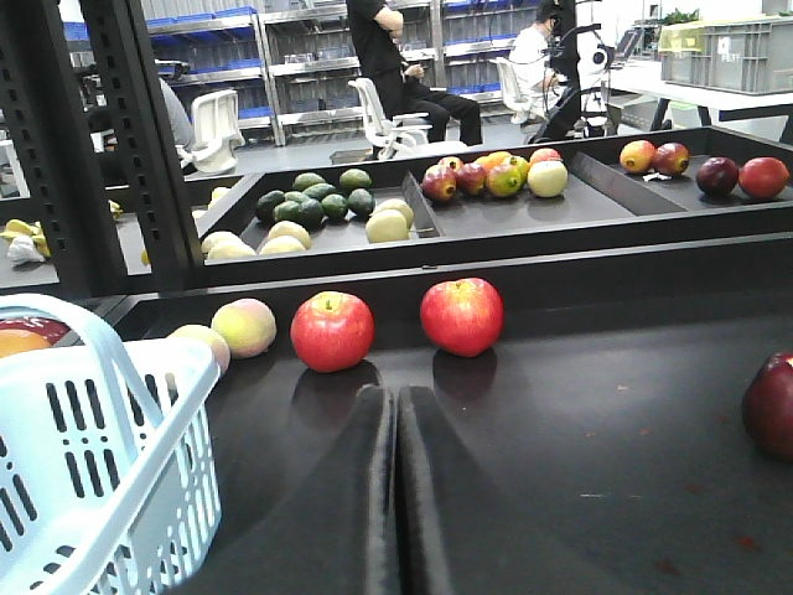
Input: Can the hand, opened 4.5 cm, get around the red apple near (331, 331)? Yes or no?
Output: No
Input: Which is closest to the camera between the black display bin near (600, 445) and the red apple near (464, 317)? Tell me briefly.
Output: The black display bin.
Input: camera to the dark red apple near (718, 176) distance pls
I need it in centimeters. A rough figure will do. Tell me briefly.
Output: Close to 116 cm.
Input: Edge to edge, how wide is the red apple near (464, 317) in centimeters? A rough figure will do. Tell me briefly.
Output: roughly 10 cm
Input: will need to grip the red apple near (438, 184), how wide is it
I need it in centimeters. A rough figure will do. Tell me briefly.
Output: It's about 7 cm across.
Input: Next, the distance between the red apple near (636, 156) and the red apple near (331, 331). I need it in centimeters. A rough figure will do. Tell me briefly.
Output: approx 100 cm
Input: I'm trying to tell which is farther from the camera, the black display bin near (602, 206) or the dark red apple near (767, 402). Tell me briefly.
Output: That's the black display bin.
